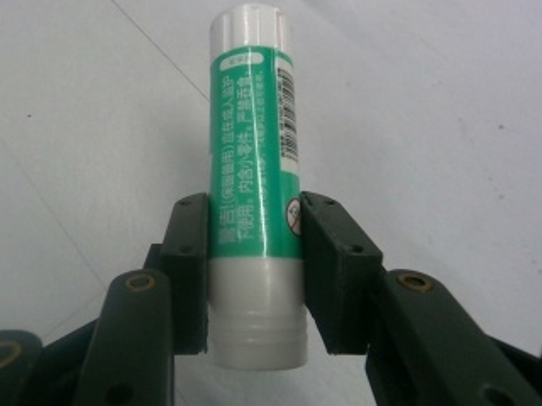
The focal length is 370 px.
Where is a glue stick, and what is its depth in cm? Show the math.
Pixel: (258, 313)
Edge pixels: (210, 188), (299, 185)
Span in the image = √((299 - 210)² + (188 - 185)²) = 89 px
True span ≈ 2.1 cm
Distance from the camera = focal length · true span / span in the image = 370 · 2.1 / 89 = 8.7 cm
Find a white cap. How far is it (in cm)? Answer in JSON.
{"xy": [253, 24], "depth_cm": 9.4}
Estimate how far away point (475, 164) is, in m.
0.17
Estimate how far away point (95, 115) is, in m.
0.18
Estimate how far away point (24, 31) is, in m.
0.20
